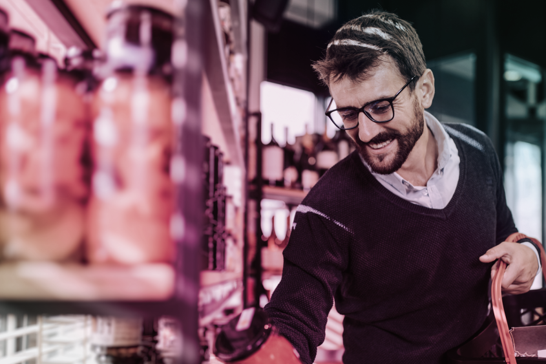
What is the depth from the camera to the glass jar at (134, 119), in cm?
54.7
